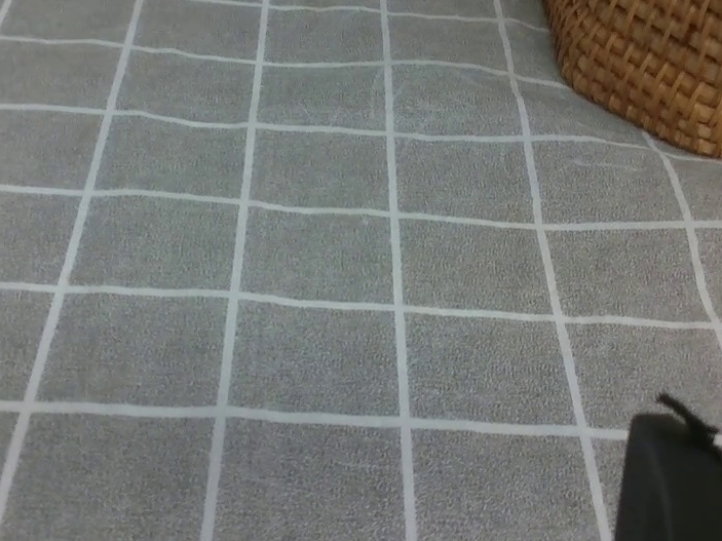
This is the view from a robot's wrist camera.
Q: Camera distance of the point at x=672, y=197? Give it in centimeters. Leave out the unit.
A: 32.5
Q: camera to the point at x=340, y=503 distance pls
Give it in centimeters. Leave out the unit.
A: 22.7
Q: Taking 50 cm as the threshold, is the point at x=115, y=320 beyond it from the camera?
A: no
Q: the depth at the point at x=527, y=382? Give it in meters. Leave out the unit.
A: 0.260
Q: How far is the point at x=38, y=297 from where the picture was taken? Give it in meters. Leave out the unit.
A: 0.262
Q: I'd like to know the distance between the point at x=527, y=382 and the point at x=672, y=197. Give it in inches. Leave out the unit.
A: 4.2
